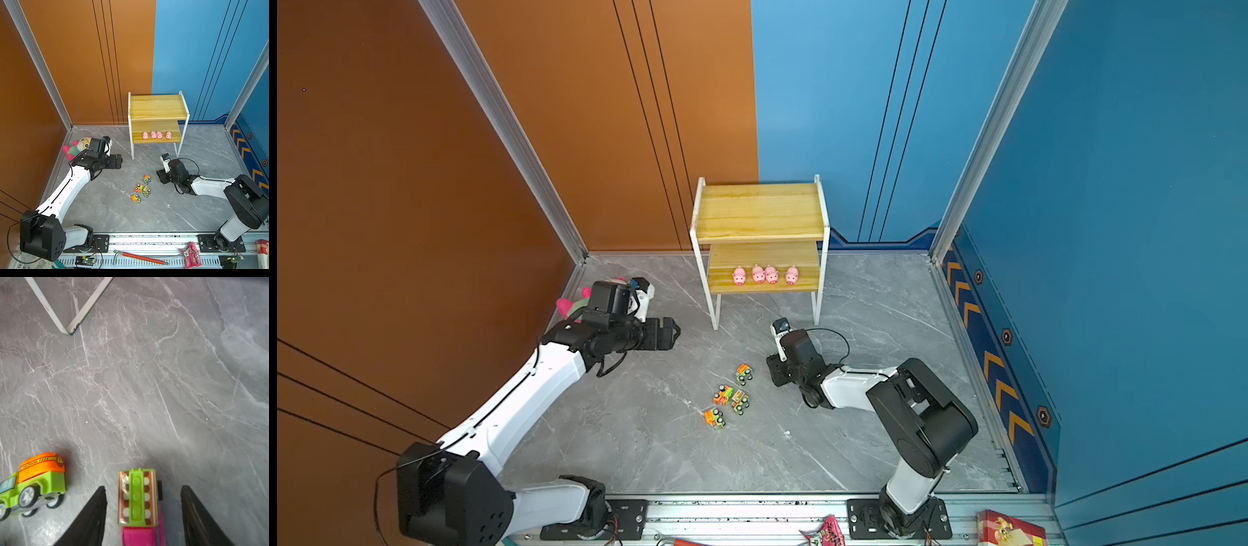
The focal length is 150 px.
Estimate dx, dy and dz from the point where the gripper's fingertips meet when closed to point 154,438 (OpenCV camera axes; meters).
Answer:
(0.012, -0.026, 0.041)

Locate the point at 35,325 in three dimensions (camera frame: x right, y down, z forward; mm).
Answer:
(-138, -113, 220)

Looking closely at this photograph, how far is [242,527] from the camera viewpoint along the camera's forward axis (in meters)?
0.10

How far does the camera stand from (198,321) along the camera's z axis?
173mm

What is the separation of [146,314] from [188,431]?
0.490 feet

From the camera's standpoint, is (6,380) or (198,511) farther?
(6,380)

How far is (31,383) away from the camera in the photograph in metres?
0.18

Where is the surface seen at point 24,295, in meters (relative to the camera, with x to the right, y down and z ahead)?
(-0.176, -0.175, 0.251)

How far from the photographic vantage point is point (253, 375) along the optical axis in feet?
0.46

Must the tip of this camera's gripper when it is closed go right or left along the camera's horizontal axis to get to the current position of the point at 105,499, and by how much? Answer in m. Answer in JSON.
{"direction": "left", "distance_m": 0.025}

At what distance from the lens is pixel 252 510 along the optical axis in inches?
4.20

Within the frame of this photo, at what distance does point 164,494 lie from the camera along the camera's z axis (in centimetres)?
12.1

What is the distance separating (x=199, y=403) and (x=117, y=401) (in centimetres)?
8.1

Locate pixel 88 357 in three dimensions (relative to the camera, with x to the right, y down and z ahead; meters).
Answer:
(-0.055, -0.060, 0.183)

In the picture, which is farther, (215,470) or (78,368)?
(78,368)

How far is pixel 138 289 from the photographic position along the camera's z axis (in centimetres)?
21.0

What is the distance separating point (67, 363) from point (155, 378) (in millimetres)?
108

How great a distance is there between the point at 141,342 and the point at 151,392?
0.06 metres

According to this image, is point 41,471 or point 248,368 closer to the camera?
point 41,471

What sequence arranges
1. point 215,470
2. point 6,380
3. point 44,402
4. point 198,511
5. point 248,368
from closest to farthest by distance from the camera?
point 198,511
point 215,470
point 248,368
point 44,402
point 6,380

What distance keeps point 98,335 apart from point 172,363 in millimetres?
101

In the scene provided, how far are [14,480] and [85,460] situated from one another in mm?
52

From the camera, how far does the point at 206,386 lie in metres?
0.14

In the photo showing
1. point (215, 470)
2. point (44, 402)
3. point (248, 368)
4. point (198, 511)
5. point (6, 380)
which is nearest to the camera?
point (198, 511)

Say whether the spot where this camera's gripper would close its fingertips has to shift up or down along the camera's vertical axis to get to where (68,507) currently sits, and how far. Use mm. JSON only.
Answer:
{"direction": "down", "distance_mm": 26}

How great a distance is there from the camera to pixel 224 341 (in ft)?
0.52

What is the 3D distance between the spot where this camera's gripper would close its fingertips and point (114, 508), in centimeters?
4.4
